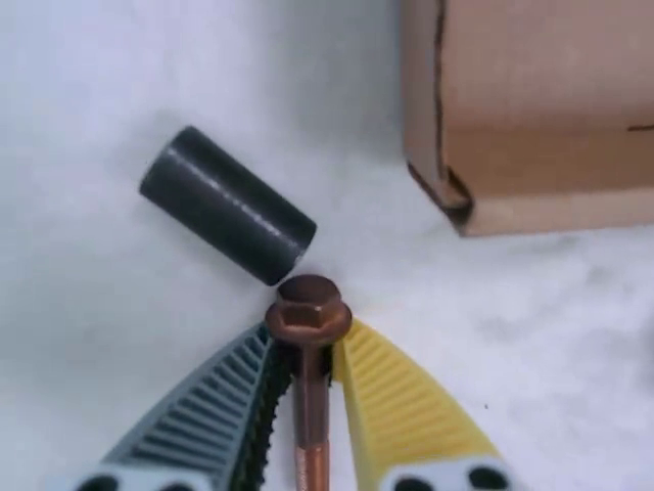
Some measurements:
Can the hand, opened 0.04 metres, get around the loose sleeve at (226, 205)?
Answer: yes
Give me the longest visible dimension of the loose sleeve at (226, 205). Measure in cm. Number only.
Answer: 3.7
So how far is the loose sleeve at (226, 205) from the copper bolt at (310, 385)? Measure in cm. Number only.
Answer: 5.0
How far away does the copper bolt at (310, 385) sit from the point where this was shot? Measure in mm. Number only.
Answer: 117
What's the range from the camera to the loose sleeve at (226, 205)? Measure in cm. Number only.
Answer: 10.1
